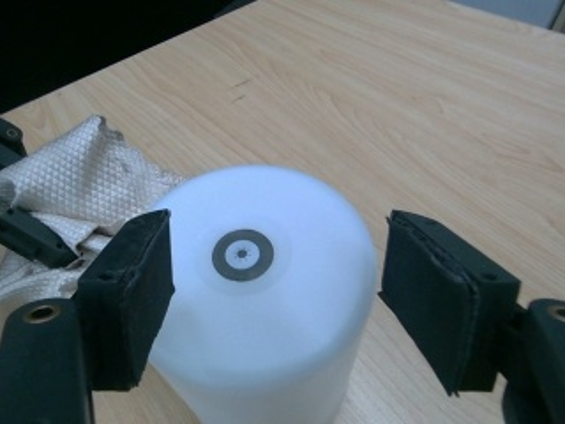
Weighing the point at 203,138 against the point at 43,50 for camera distance, the nearer is the point at 203,138.
The point at 13,181 is at a depth of 16.2 cm.
From the lens, the point at 209,380 is about 9.8 cm away.
The distance from the camera to the point at 357,66 is 40.3 cm.
Between the point at 267,36 and the point at 398,122, the one closer to the camera is the point at 398,122.
The distance separating the point at 357,66 and the point at 398,122 is roughly 9.7 cm.
The distance of the point at 209,380 from the point at 267,36 is about 43.8 cm.
